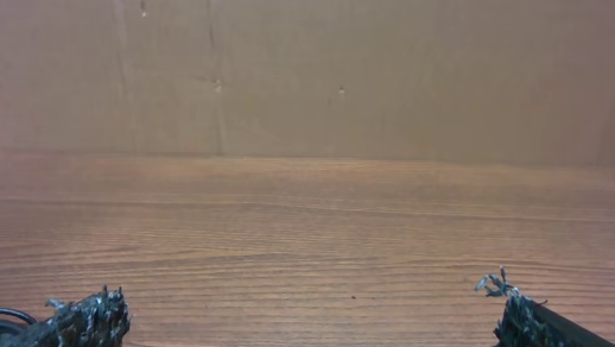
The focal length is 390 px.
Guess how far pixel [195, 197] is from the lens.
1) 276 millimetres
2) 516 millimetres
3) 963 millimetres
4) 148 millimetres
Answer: 2
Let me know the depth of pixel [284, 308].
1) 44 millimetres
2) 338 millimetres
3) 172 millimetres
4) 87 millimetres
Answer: 2
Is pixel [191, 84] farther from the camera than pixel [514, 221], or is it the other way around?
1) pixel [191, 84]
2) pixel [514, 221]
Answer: 1
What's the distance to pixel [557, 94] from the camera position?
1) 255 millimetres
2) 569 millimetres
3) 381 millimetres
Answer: 2
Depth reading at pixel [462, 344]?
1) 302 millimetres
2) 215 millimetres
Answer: 1
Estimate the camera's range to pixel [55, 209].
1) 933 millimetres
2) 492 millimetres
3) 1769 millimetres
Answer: 2
